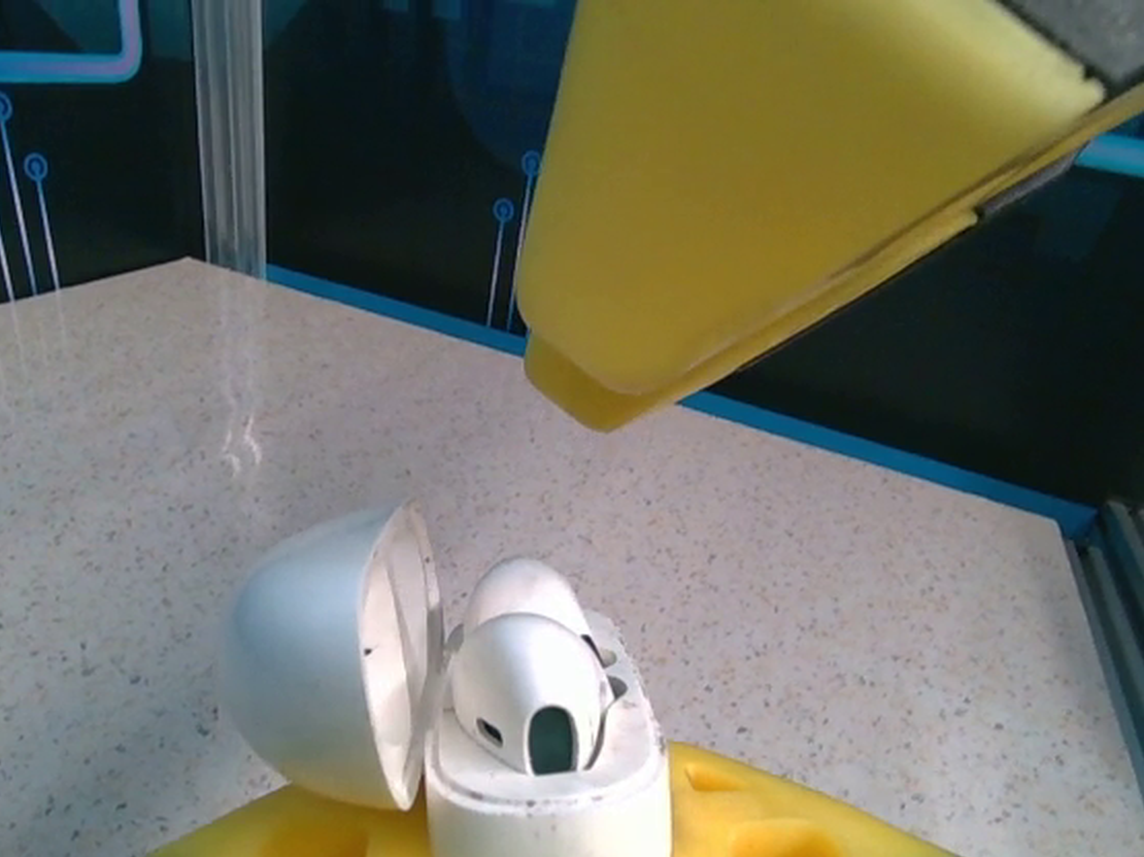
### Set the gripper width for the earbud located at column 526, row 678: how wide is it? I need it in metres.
I'd put it at 0.013 metres.

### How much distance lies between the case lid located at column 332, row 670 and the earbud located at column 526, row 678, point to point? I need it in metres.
Looks like 0.015 metres.

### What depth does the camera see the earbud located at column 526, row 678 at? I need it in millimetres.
It's about 63 millimetres away.

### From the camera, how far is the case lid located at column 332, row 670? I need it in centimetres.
I'd say 5.8 centimetres.

